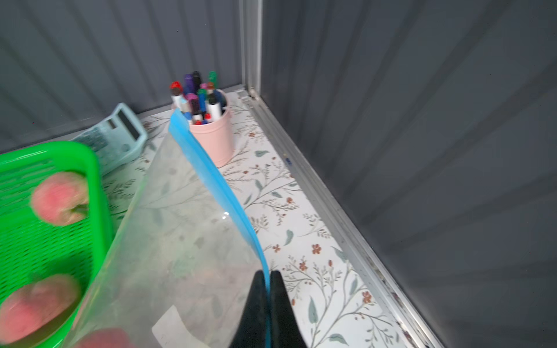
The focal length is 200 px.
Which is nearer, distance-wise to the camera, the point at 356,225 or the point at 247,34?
the point at 356,225

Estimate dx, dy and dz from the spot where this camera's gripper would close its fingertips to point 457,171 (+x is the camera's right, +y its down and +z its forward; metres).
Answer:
(0.205, -0.050, 0.118)

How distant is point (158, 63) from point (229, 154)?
25.5 centimetres

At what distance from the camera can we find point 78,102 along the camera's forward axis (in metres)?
0.41

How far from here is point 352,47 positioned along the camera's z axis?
0.28 meters

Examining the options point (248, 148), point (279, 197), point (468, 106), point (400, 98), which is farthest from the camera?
point (248, 148)

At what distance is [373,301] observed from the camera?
302mm

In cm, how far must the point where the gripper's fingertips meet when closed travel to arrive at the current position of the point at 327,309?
25.9

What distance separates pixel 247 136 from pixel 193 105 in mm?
166

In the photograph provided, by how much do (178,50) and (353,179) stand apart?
1.488 ft

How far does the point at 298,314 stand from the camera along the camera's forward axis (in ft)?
0.94

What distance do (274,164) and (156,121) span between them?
29.7 centimetres

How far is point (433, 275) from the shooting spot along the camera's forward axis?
0.28 metres

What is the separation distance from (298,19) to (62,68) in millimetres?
443

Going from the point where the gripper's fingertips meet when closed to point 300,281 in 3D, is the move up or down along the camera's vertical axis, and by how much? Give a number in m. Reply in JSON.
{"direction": "down", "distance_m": 0.113}

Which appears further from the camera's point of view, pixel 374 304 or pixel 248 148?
pixel 248 148

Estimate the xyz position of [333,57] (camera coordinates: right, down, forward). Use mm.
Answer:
(101, -168, 309)

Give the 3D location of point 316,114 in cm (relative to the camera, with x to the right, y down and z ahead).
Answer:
(9.2, -10.7, 39.1)

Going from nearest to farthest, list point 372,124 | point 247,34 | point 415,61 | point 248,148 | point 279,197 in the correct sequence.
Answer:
point 415,61, point 372,124, point 279,197, point 248,148, point 247,34

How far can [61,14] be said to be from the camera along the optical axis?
316 mm

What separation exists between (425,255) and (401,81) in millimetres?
228

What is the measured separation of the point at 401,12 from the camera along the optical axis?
21.3 cm

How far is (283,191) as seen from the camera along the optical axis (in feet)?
1.28

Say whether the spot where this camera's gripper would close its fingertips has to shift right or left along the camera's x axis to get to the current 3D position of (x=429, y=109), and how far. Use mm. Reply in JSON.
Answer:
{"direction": "right", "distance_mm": 178}

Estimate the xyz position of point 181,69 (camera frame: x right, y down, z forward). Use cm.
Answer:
(-21.1, -22.7, 46.7)

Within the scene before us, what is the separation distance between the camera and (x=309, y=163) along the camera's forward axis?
0.46 m
